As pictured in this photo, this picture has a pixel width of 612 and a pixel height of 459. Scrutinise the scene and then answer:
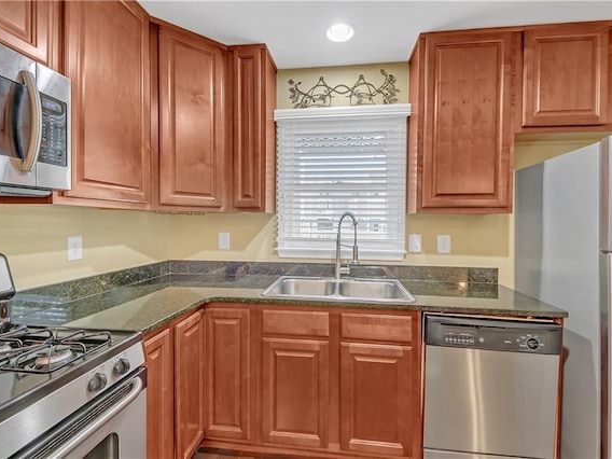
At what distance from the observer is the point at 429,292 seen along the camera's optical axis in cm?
192

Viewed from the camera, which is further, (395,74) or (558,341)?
(395,74)

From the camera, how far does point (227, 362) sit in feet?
6.01

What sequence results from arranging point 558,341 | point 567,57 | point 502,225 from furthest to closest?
1. point 502,225
2. point 567,57
3. point 558,341

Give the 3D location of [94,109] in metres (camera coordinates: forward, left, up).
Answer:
(1.43, 0.90, 0.51)

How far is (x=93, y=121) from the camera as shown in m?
1.42

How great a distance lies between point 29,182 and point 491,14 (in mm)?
2211

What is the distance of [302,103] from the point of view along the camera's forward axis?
2384 millimetres

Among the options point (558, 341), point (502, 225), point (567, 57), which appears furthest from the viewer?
point (502, 225)

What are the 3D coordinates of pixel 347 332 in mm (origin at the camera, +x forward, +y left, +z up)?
(1731, -216, -534)

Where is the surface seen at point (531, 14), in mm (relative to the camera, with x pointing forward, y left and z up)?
(1739, -1189, 1132)

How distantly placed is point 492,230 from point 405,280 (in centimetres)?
66

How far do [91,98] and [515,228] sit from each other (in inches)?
94.8

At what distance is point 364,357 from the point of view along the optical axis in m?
1.72

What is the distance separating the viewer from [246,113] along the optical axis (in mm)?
2134

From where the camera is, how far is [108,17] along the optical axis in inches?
60.2

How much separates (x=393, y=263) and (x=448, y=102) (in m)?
1.05

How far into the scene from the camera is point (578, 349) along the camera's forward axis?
60.4 inches

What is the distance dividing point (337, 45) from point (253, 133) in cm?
75

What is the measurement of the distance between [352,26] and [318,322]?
164cm

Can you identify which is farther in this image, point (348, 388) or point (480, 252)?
point (480, 252)

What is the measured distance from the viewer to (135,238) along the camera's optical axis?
2.20 metres
